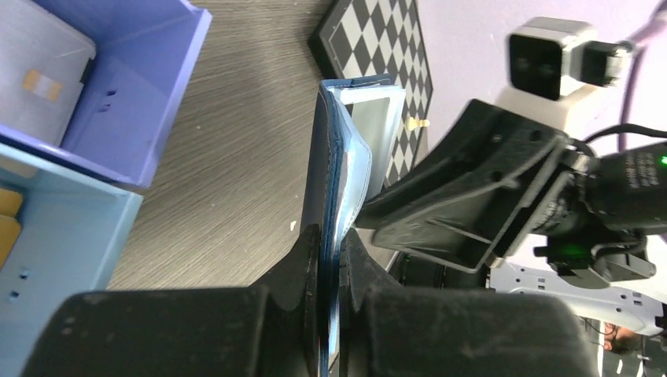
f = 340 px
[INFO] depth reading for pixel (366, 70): 399 mm.
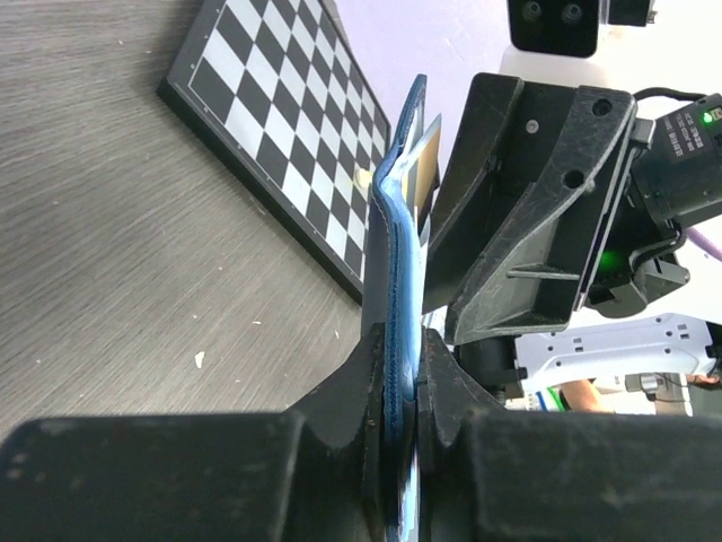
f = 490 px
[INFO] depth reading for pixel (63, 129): 268 mm.
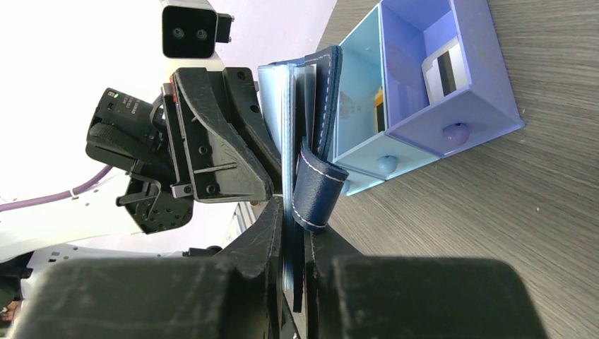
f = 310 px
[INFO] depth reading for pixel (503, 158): 243 mm.
